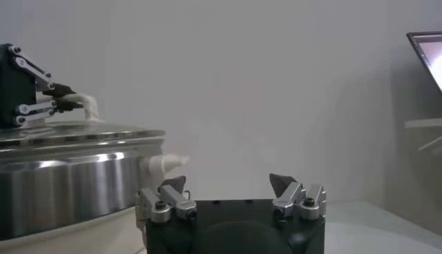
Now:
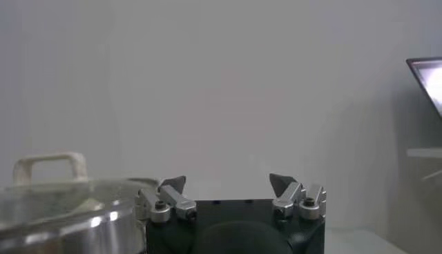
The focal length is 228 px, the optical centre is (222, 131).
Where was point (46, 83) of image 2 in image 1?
[45, 54]
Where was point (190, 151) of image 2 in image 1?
[191, 122]
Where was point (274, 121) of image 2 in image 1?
[274, 92]
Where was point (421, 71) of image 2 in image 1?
[421, 44]
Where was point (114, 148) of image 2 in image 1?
[116, 120]
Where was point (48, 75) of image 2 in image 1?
[47, 46]
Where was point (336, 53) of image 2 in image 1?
[336, 25]
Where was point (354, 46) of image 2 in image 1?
[354, 18]
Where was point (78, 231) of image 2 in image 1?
[86, 163]
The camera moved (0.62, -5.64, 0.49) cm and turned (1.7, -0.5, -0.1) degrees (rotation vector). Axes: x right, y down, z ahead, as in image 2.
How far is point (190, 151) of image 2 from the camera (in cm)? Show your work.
Match in image 1: (191, 122)
Lens distortion: small
With the camera's turn undone = (191, 122) rotated by (-1.7, 0.5, 0.1) degrees = (193, 129)
Parallax in y = 129 - 151 = -22 px
Pixels from centre = 129 - 131 = -2 px
Depth = (focal length × move down - pixels from centre × move ahead) / parallax = (228 × (-5.64) - (-2) × 0.49) / (-22) = (-1285.92 - (-0.98)) / (-22) = -1284.94 / (-22) = 58.4 cm
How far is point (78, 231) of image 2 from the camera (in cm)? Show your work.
Match in image 1: (86, 163)
Lens distortion: small
With the camera's turn undone = (86, 163) rotated by (-1.7, 0.5, 0.1) degrees = (88, 170)
Parallax in y = 170 - 231 = -61 px
Pixels from centre = 170 - 131 = 39 px
Depth = (focal length × move down - pixels from centre × move ahead) / parallax = (228 × (-5.64) - 39 × 0.49) / (-61) = (-1285.92 - 19.11) / (-61) = -1305.03 / (-61) = 21.4 cm
